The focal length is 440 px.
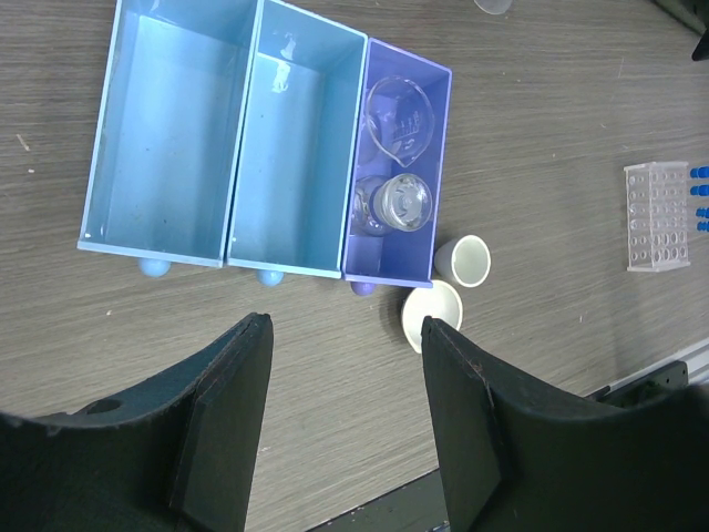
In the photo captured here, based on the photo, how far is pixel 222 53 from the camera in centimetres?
32.1

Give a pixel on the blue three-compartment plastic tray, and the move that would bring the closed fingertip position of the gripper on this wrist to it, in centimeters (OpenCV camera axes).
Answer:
(242, 144), offset (-6.4, -9.2, 10.9)

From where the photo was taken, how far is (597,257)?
0.525 meters

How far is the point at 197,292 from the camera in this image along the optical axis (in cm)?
32.0

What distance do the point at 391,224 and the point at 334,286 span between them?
0.098 metres

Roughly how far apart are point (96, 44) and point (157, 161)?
0.082m

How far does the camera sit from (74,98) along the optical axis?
11.07 inches

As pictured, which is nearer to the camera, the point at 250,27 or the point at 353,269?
the point at 250,27

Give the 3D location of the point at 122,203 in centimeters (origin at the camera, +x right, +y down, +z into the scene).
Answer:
(-15.9, -4.4, 29.5)

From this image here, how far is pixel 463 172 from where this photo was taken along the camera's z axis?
1.404ft

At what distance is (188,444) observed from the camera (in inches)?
2.84

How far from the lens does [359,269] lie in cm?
37.2

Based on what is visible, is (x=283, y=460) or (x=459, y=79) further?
(x=459, y=79)

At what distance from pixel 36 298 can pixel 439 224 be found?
0.324m

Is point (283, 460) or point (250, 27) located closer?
point (250, 27)

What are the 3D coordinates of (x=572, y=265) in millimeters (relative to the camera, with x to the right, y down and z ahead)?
(253, -3, 505)

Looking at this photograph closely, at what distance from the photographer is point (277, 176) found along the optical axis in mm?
344

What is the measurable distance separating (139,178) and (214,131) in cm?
6.4
